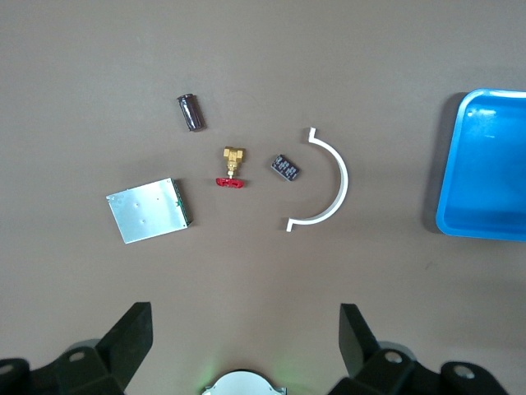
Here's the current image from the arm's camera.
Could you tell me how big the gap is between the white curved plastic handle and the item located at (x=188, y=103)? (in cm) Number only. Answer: 18.8
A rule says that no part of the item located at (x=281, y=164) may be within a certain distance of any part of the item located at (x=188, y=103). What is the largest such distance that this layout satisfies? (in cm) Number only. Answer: 13.9
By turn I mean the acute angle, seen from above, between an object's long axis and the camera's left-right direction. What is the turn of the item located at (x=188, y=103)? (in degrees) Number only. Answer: 71
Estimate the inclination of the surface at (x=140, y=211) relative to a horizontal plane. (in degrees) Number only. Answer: 0
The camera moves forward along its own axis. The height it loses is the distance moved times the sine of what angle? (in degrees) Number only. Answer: 77
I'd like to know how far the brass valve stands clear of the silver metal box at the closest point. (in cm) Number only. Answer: 9.4
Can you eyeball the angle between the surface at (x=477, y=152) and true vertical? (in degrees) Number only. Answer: 90
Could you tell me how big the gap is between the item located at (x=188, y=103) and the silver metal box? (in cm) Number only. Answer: 9.3
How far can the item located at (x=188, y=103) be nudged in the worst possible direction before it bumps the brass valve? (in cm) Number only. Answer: 5.4
